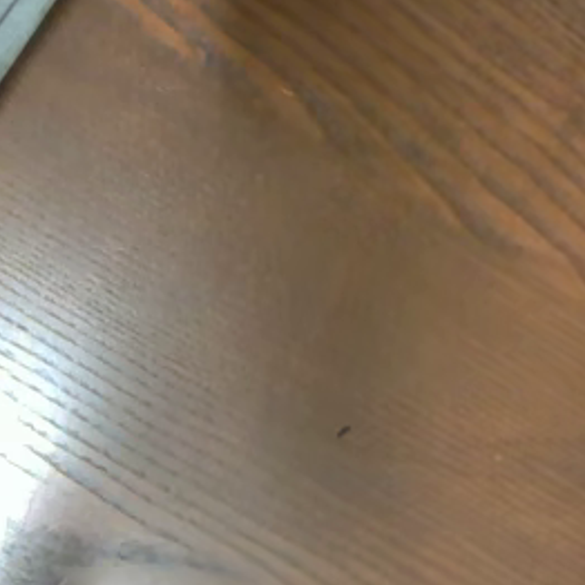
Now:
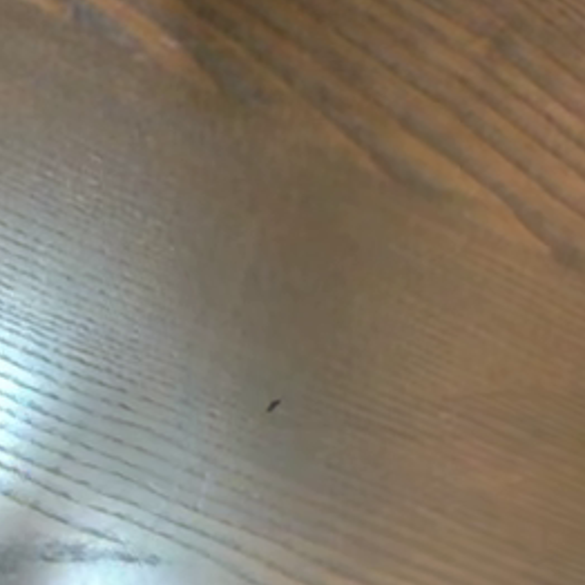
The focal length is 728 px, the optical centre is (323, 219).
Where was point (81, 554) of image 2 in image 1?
[154, 556]
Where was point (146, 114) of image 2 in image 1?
[258, 154]
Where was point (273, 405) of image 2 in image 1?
[343, 431]
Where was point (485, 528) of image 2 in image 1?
[528, 570]
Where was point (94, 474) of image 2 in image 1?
[175, 480]
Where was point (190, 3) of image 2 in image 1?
[308, 59]
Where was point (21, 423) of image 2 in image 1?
[114, 425]
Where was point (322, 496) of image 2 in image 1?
[379, 523]
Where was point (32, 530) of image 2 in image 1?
[112, 528]
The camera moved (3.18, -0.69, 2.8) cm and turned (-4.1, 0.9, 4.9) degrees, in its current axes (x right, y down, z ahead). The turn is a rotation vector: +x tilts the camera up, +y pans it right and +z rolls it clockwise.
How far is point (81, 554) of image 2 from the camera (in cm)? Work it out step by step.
Match in image 1: (154, 556)
Lens distortion: small
Corrected for the turn = (154, 556) rotated by (4.1, -0.9, -4.9) degrees = (174, 509)
Shift in x = 174 − 81 = 93 px
Pixels from centre = 174 − 323 = -149 px
Depth = (focal length × move right − pixels from centre × move ahead) / shift = (728 × 3.18 − (-149) × 2.8) / 93 = (2315.04 − (-417.2)) / 93 = 2732.24 / 93 = 29.4 cm
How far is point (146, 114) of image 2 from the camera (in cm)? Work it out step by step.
Match in image 1: (258, 154)
Lens distortion: small
Corrected for the turn = (258, 154) rotated by (4.1, -0.9, -4.9) degrees = (238, 107)
Shift in x = 238 − 146 = 92 px
Pixels from centre = 238 − 323 = -85 px
Depth = (focal length × move right − pixels from centre × move ahead) / shift = (728 × 3.18 − (-85) × 2.8) / 92 = (2315.04 − (-238)) / 92 = 2553.04 / 92 = 27.8 cm
